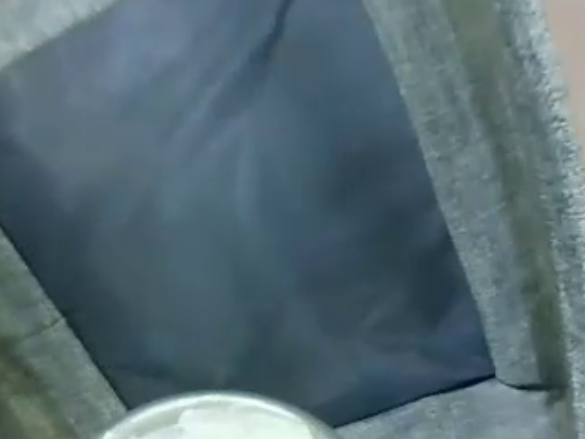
**Which is the far one, point (489, 39) or point (108, 386)?**
point (108, 386)

**Distance from camera to point (265, 150): does it exceed 12 cm?**
Yes

**What's the straight distance from point (198, 30) over to point (108, 386) in cm? Number only.**
15.8

**From where this photo was taken, how far away is point (198, 30) in cm? Number only.**
22.1

**What's the depth to point (297, 75) in cm? Number only.**
22.8

**Given point (346, 88) and point (543, 416), return the one farther from the camera.**
point (543, 416)

**From point (346, 88), how far is point (543, 416) in cm? Number only.**
16.6

